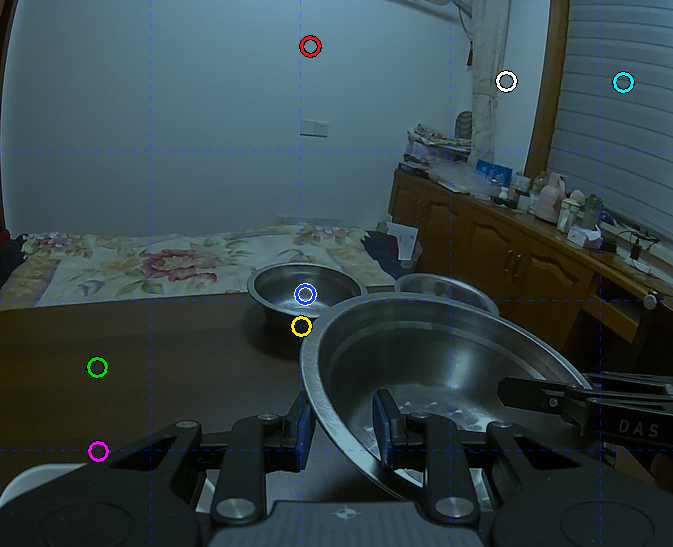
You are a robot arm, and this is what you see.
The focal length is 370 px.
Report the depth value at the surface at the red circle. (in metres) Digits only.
1.92
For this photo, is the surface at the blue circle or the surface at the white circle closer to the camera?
surface at the blue circle
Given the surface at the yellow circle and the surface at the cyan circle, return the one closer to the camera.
surface at the yellow circle
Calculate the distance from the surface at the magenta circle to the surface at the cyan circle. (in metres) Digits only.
2.20
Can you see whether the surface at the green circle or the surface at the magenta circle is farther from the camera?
surface at the green circle
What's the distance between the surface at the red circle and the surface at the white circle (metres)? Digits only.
1.21
